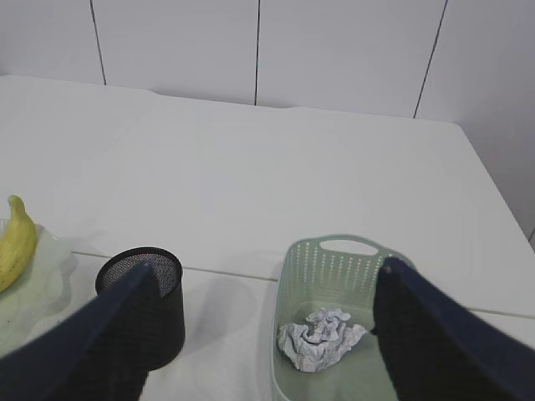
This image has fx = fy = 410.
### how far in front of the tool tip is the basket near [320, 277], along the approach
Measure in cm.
31.9cm

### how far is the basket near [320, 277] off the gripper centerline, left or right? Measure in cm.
Right by 7.5cm

